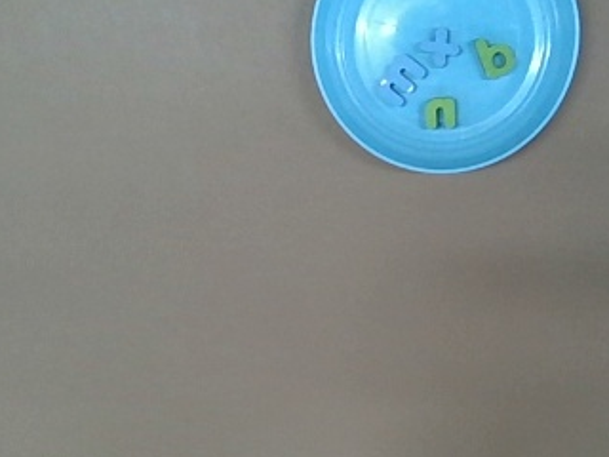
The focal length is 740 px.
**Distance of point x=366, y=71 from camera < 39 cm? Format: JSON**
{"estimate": false}

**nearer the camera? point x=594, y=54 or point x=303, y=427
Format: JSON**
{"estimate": "point x=594, y=54"}

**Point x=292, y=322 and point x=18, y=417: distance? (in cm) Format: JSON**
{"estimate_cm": 27.9}

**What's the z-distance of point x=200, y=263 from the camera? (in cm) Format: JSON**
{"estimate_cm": 64.0}

